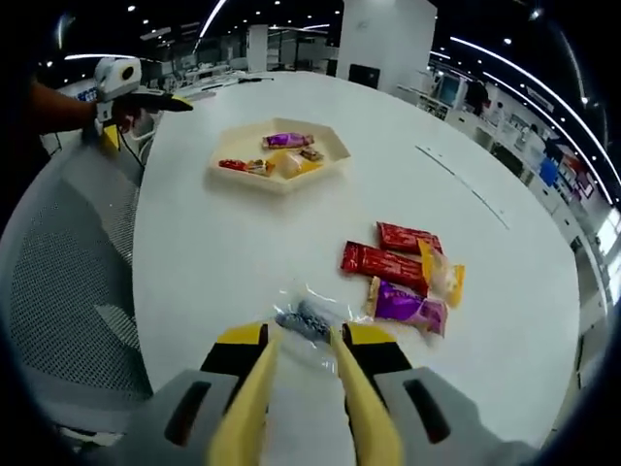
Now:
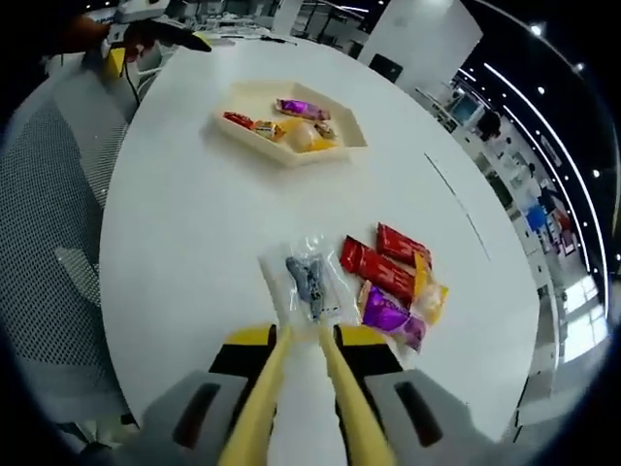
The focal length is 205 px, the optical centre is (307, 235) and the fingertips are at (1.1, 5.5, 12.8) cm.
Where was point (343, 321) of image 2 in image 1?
[353, 320]
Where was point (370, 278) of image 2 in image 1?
[376, 274]
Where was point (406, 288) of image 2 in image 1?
[415, 276]
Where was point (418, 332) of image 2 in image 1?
[436, 315]
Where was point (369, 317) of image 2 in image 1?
[382, 310]
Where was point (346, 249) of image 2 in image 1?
[348, 253]
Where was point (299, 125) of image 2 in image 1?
[285, 156]
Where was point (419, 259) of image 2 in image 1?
[424, 246]
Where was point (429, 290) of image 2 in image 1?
[441, 273]
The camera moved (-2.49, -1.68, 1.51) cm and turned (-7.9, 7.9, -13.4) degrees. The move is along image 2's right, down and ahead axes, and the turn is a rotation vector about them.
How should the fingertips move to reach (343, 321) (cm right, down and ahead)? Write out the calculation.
In image 1: (353, 320)
Lens distortion: small
Corrected for the turn = (353, 320) rotated by (7.9, -7.9, 13.4) degrees = (306, 292)
Shift in x = 306 - 343 = -37 px
Pixels from centre = 306 - 307 = -1 px
Depth = (focal length * move right - pixels from centre * move ahead) / shift = (205 * (-2.49) - (-1) * 1.51) / (-37) = (-510.45 - (-1.51)) / (-37) = -508.94 / (-37) = 13.8 cm
Right of the camera ~ 2.6 cm
Down from the camera ~ 6.2 cm
From the fingertips = (right, down, depth) - fingertips = (2.6, 6.2, 13.8) - (1.1, 5.5, 12.8) = (1.5, 0.7, 1.0) cm
Between the fingers? maybe
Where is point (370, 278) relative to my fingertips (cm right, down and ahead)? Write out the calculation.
In image 1: (376, 274)
Lens distortion: small
Corrected for the turn = (376, 274) rotated by (7.9, -7.9, 13.4) degrees = (338, 256)
Shift in x = 338 - 370 = -32 px
Pixels from centre = 338 - 307 = 31 px
Depth = (focal length * move right - pixels from centre * move ahead) / shift = (205 * (-2.49) - 31 * 1.51) / (-32) = (-510.45 - 46.81) / (-32) = -557.26 / (-32) = 17.4 cm
Right of the camera ~ 5.6 cm
Down from the camera ~ 3.8 cm
From the fingertips = (right, down, depth) - fingertips = (5.6, 3.8, 17.4) - (1.1, 5.5, 12.8) = (4.5, -1.7, 4.6) cm
Between the fingers? no
